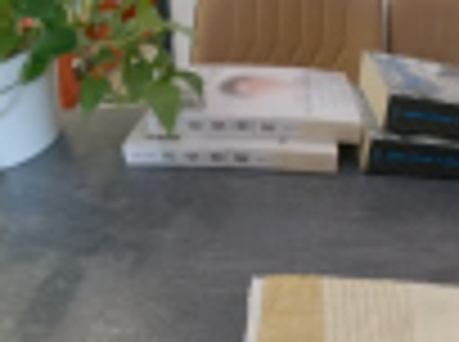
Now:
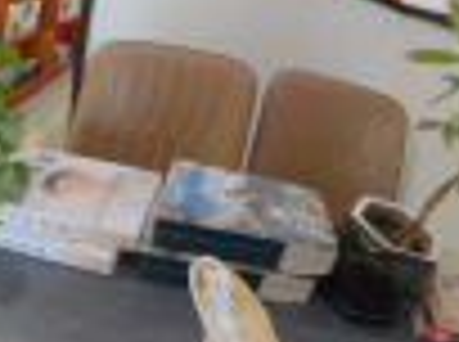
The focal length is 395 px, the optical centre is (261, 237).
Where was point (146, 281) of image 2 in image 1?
[375, 175]
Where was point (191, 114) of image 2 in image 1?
[320, 36]
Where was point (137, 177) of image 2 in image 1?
[323, 76]
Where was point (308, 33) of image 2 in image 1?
out of view
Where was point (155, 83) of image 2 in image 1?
[275, 9]
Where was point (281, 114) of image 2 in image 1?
[408, 28]
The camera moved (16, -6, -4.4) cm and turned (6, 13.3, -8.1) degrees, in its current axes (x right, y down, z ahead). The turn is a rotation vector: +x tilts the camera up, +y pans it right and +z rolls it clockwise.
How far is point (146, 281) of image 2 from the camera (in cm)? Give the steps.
Same point in image 1: (375, 175)
Lens distortion: too large to triangulate
Depth by eye ≈ 43.6 cm
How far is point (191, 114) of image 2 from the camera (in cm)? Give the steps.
Same point in image 1: (320, 36)
Lens distortion: too large to triangulate
Depth by eye ≈ 86.9 cm
